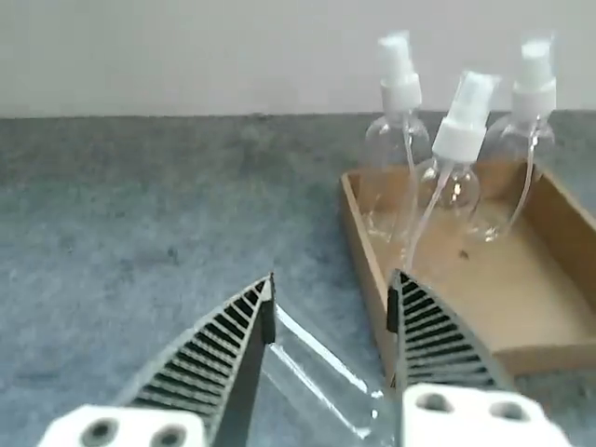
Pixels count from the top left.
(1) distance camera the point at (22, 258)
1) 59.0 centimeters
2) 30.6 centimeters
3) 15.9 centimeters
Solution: 2) 30.6 centimeters
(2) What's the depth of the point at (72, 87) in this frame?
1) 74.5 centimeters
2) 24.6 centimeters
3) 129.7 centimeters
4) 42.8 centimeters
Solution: 4) 42.8 centimeters
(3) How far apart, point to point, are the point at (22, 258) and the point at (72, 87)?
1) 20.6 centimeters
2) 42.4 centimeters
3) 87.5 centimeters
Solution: 1) 20.6 centimeters
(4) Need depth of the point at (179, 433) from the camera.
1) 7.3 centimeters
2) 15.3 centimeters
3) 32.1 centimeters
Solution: 1) 7.3 centimeters
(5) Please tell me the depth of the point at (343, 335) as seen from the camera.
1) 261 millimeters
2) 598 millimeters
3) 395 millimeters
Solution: 1) 261 millimeters
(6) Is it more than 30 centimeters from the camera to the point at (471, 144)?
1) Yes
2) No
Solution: 2) No
